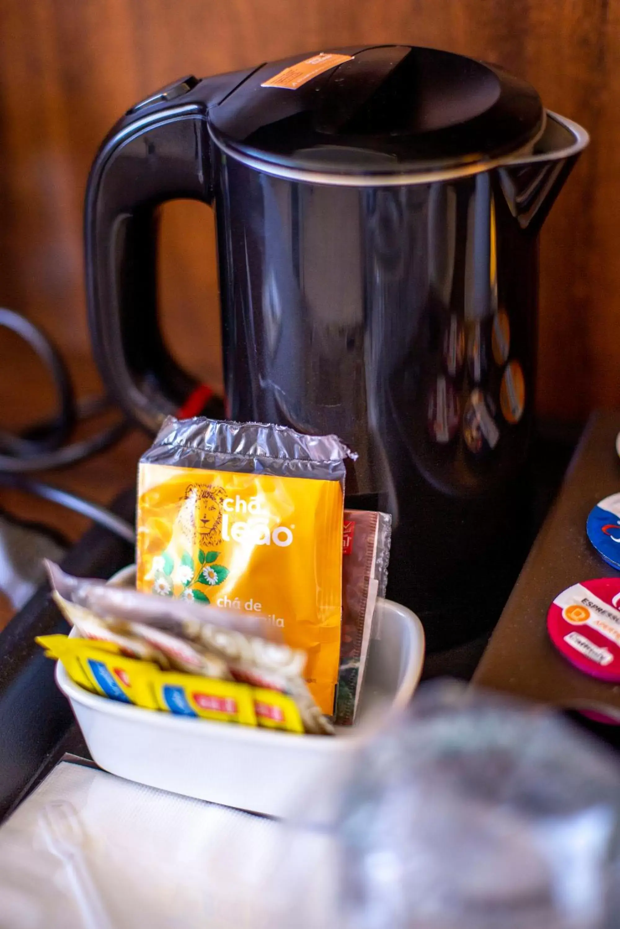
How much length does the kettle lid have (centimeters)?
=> I'd put the kettle lid at 10.8 cm.
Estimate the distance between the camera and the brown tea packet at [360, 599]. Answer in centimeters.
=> Roughly 50.1 cm from the viewpoint.
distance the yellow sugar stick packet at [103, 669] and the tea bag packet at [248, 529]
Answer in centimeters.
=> roughly 6.9 cm
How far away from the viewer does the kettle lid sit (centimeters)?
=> About 46.9 cm from the camera.
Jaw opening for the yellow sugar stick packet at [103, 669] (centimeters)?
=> I'd put it at 1.6 cm.
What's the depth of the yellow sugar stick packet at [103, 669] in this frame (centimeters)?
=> I'd say 46.1 cm.
